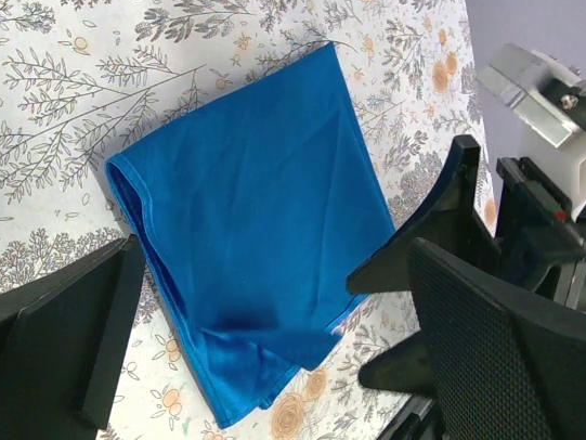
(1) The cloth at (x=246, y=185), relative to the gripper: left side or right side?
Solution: Left, that's it.
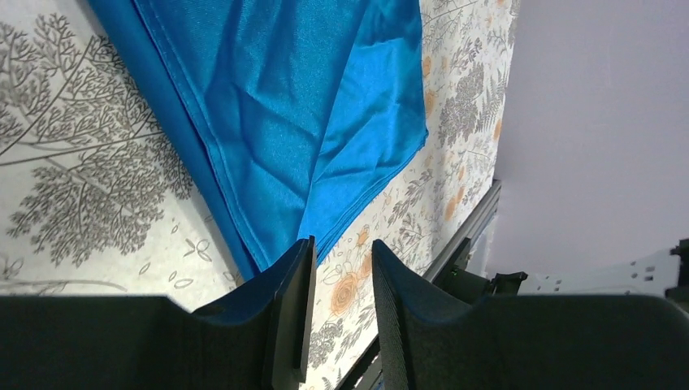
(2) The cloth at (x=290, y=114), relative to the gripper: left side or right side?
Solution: Left, that's it.
